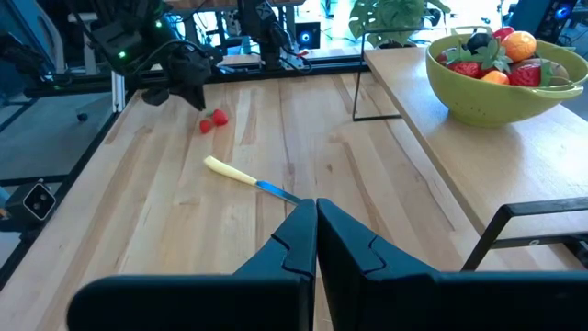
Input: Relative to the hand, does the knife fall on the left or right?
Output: Left.
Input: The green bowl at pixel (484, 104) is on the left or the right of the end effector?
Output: Right.
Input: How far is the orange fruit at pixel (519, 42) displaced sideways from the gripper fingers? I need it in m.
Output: Right by 0.212 m.
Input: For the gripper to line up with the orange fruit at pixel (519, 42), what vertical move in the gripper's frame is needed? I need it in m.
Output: Up by 0.066 m.
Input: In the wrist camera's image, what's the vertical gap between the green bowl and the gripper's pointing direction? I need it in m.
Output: Up by 0.009 m.
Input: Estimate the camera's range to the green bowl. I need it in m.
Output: 0.288 m.
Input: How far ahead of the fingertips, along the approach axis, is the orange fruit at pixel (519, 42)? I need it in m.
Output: 0.218 m.
